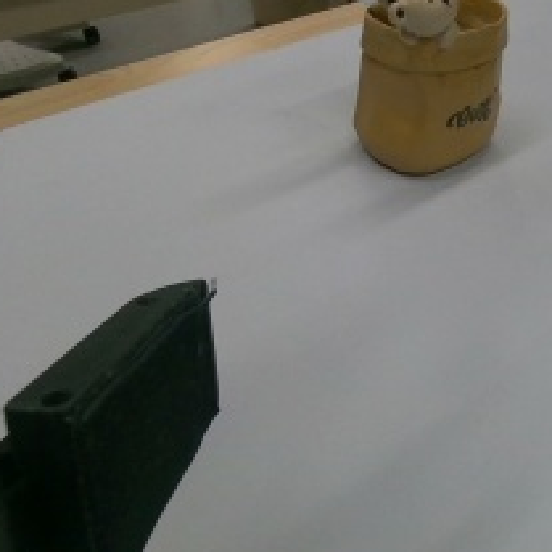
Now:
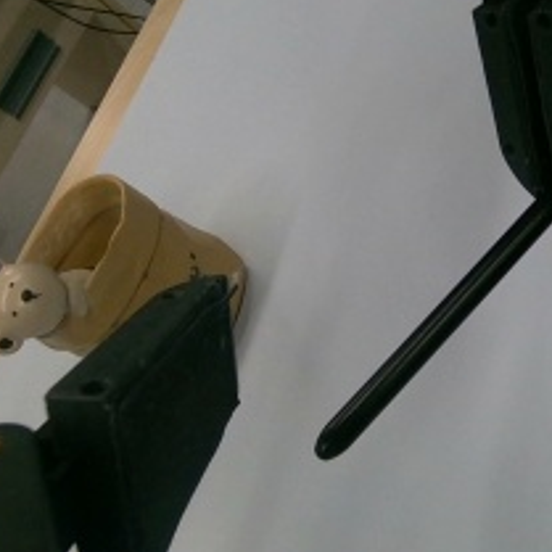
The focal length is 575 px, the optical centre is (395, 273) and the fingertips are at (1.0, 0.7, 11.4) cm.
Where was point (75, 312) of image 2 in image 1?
[441, 41]
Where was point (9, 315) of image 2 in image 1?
out of view
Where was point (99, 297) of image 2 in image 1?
[456, 47]
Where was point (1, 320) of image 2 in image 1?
out of view
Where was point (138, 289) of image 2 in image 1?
[467, 70]
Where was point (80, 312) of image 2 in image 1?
[442, 44]
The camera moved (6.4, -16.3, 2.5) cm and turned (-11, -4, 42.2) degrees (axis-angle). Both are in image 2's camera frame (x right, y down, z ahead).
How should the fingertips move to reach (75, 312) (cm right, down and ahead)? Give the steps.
Match in image 1: (441, 41)
Lens distortion: small
Corrected for the turn = (441, 41) rotated by (11, 4, -42.2) degrees = (258, -71)
Shift in y = -71 - 312 = -383 px
Pixels from centre = -71 - 273 = -344 px
Depth = (focal length · move down - pixels from centre · move ahead) / shift = (575 · (-16.3) - (-344) · 2.5) / (-383) = (-9372.5 - (-860)) / (-383) = -8512.5 / (-383) = 22.2 cm
Right of the camera = (x - centre x) · depth / focal length = (75 - 395) · 22.2 / 575 = -12.4 cm
Down from the camera = (y - centre y) · depth / focal length = (312 - 273) · 22.2 / 575 = 1.5 cm
From the fingertips = (right, down, depth) - fingertips = (-12.4, 1.5, 22.2) - (1.0, 0.7, 11.4) = (-13.4, 0.8, 10.8) cm
Between the fingers? no
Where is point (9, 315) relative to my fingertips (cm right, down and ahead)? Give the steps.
Match in image 1: out of view, so can't triangulate
Depth by eye ≈ 20.4 cm
Right of the camera = (x - centre x) · depth / focal length = (9 - 395) · 20.4 / 575 = -13.7 cm
Down from the camera = (y - centre y) · depth / focal length = (315 - 273) · 20.4 / 575 = 1.5 cm
From the fingertips = (right, down, depth) - fingertips = (-13.7, 1.5, 20.4) - (1.0, 0.7, 11.4) = (-14.7, 0.8, 9.0) cm
Between the fingers? no
